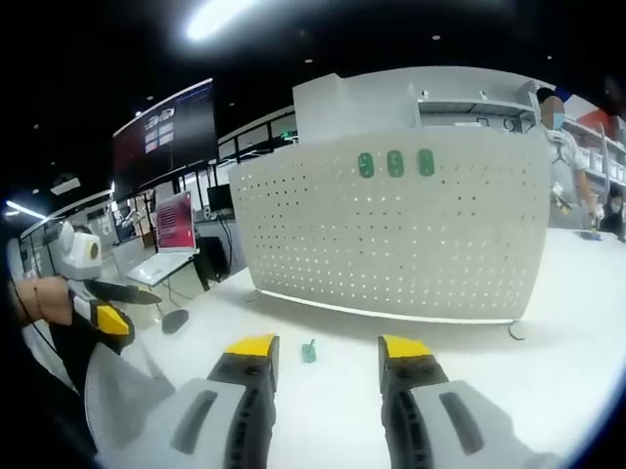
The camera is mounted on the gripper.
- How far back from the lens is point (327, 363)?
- Approximately 32.2 cm.
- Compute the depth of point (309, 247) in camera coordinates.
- Approximately 45.0 cm.
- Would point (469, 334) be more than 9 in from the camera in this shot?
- Yes.
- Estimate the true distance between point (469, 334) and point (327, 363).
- Approximately 28.2 cm.
